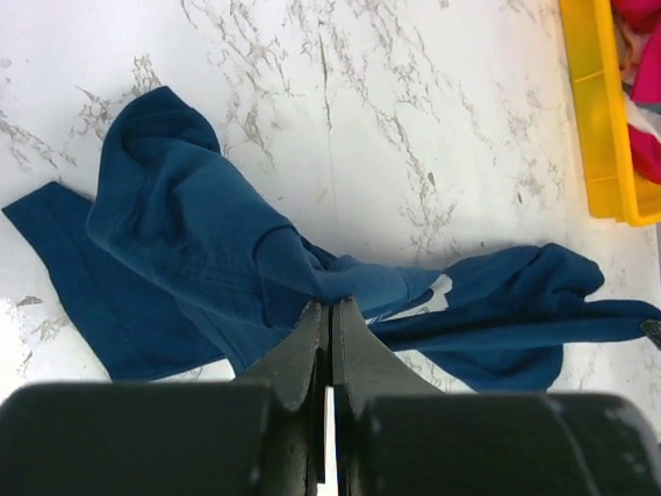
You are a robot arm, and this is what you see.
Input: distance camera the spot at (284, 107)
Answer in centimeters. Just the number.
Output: 39.1
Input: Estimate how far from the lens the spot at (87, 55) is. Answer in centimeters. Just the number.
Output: 32.5
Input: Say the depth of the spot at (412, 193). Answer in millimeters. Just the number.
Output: 450
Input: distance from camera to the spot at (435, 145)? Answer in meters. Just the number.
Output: 0.464
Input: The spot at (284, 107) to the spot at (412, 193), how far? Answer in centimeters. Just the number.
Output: 15.1
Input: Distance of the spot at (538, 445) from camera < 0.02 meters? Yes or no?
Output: No
